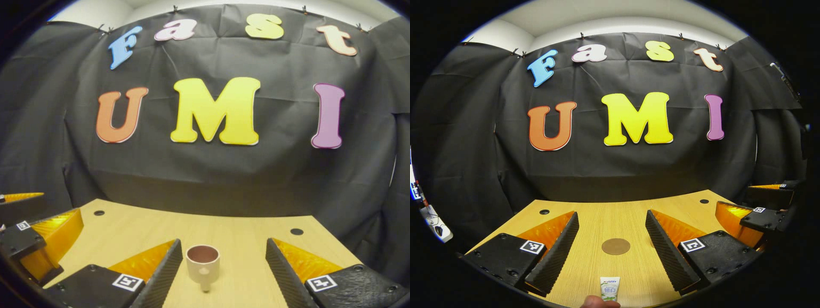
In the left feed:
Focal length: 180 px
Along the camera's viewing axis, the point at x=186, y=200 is 70.9 centimeters out.
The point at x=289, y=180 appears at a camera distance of 62.0 centimeters.
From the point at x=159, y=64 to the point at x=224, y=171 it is 64.2 centimeters.
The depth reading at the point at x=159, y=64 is 69.8 centimeters.
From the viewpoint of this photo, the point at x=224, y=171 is 66.5 centimeters away.
